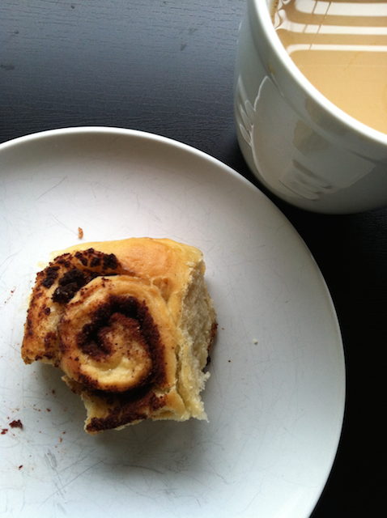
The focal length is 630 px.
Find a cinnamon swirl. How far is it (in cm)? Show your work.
Position in the image: (125, 329)
Edges: (65, 251), (197, 418)
Span in pixels = √((197 - 65)² + (418 - 251)²) = 213 px
Actual span ≈ 9.0 cm
Depth = focal length × actual span / span in pixels = 630 × 9.0 / 213 = 26.6 cm
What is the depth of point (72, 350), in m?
0.26
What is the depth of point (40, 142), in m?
0.29
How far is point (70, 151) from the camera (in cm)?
29.9
